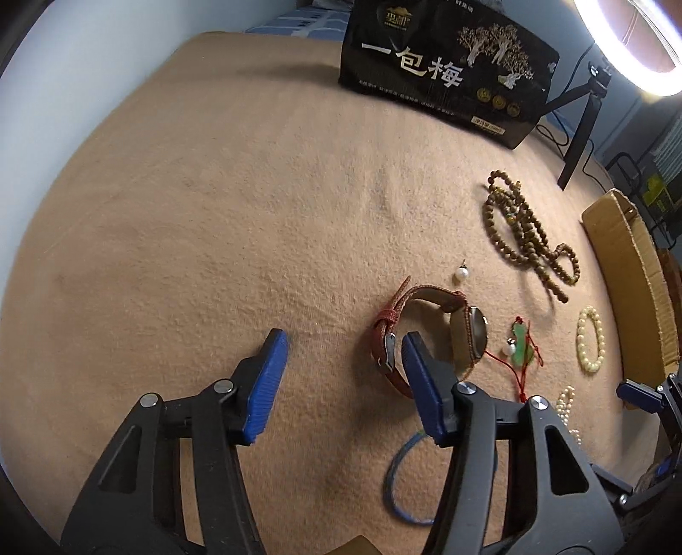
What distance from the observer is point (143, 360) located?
0.103 meters

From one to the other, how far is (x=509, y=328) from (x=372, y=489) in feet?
0.421

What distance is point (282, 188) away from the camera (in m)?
0.161

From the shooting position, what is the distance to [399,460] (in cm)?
10.6

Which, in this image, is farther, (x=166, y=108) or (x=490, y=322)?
(x=166, y=108)

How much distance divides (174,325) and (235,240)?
0.058 meters

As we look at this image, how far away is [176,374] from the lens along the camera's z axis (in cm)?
10.5

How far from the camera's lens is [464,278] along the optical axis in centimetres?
15.2

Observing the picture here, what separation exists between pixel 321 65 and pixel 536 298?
0.346 m

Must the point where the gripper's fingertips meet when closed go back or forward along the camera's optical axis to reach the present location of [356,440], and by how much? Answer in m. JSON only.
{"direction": "back", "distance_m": 0.022}

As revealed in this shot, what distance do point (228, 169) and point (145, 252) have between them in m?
0.079

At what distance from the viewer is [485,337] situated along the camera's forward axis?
0.119 m

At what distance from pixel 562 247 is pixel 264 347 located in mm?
251

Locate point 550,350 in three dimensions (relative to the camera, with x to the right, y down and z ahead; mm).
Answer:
(155, 60, 143)

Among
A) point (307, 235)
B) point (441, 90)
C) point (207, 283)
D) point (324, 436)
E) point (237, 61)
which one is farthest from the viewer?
point (237, 61)

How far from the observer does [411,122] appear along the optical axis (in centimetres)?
22.6

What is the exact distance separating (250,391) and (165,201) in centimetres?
14.1

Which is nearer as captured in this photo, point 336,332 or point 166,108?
point 336,332

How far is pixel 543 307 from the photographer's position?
0.515ft

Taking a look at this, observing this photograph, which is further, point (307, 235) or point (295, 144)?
point (295, 144)

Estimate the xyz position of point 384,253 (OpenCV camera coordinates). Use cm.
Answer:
(2.5, -1.0, 15.3)

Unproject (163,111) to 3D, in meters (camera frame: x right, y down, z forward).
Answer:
(-0.179, -0.159, 0.184)

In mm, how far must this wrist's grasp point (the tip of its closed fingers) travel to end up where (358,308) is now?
18

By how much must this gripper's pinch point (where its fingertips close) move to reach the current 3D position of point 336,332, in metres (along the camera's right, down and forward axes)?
(-0.002, -0.003, -0.001)

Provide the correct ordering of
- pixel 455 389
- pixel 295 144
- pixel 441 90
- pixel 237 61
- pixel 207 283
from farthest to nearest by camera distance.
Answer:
pixel 237 61 > pixel 441 90 > pixel 295 144 > pixel 207 283 > pixel 455 389

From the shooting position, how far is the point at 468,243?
16.9 centimetres

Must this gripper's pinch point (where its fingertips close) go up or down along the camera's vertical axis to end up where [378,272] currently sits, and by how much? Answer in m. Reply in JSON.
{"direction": "up", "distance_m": 0.033}
